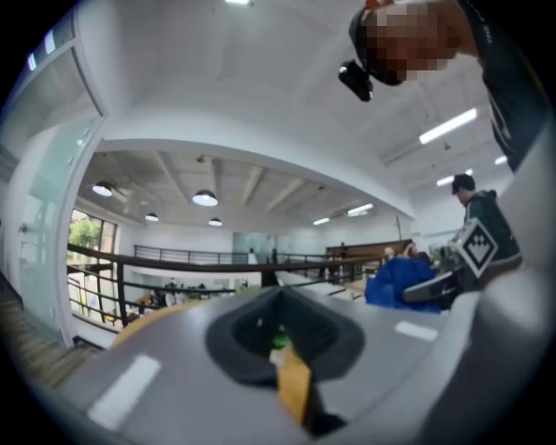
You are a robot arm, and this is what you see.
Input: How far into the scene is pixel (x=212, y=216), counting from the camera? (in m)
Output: Approx. 5.52 metres.
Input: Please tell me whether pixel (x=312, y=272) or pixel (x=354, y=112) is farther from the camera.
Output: Pixel (x=312, y=272).
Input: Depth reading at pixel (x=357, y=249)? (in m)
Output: Approx. 5.09 metres.
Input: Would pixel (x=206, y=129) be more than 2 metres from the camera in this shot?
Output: No.
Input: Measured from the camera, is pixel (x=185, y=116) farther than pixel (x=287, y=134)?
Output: No.
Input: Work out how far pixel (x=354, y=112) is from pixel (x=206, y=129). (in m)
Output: Approx. 2.56 metres.
